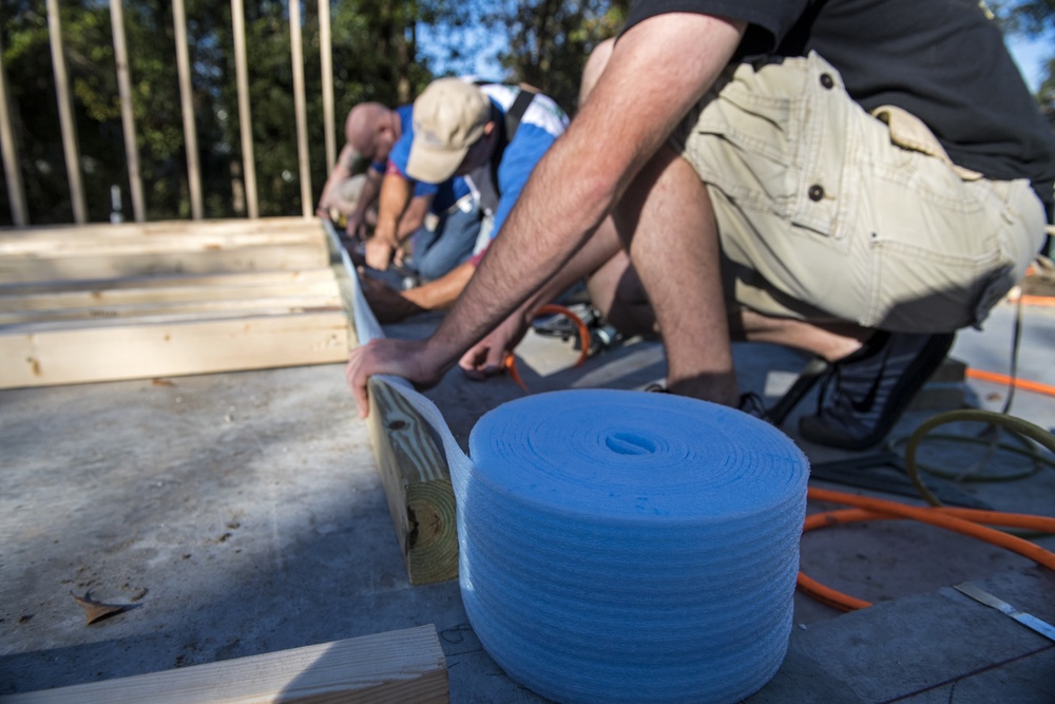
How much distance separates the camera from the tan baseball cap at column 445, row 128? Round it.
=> 159 cm from the camera.
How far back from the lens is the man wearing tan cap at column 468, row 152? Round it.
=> I'd say 167 cm.
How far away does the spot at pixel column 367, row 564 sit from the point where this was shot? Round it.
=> It's 75 cm away.
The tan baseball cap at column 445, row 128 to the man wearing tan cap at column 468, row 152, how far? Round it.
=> I get 9 cm.
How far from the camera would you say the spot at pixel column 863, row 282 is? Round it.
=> It's about 96 cm away.
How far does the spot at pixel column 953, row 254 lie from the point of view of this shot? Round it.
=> 95 cm from the camera.
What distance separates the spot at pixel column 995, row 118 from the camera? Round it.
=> The spot at pixel column 995, row 118 sits about 95 cm away.
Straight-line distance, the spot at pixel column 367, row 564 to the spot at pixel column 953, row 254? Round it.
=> I'd say 77 cm.
